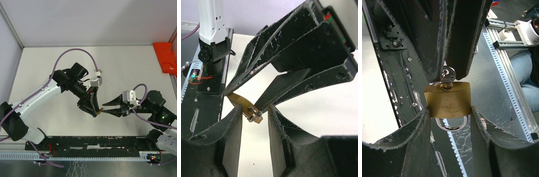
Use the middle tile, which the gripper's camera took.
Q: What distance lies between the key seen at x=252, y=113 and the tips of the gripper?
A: Something like 1.0 centimetres.
